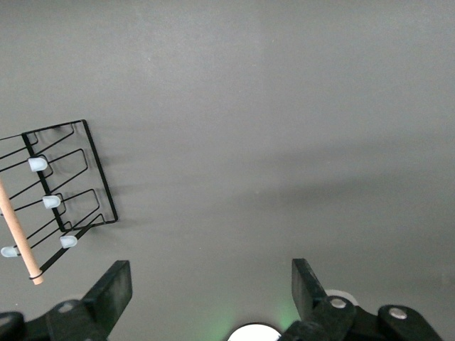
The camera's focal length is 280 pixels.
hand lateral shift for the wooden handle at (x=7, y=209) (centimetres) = left 33
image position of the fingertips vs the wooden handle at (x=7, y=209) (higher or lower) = lower
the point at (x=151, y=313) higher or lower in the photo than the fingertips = lower
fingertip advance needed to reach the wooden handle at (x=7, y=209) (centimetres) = 25
